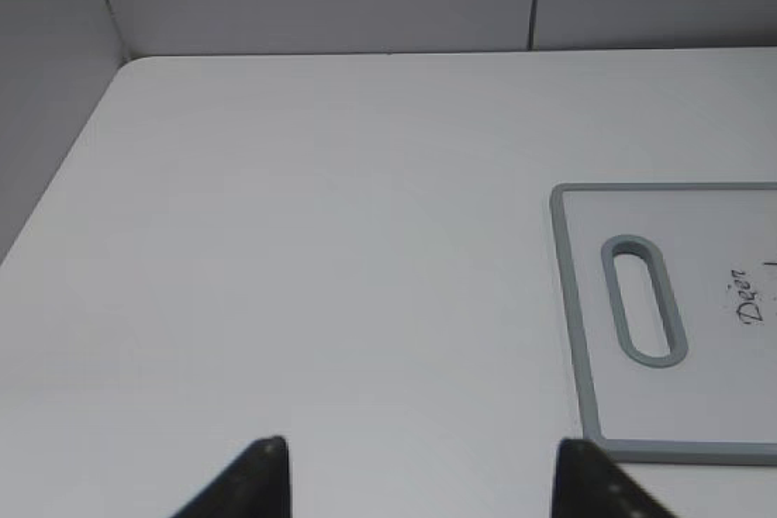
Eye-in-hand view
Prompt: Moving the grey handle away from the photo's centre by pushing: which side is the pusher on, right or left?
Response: left

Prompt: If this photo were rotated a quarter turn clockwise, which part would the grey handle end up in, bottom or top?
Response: bottom

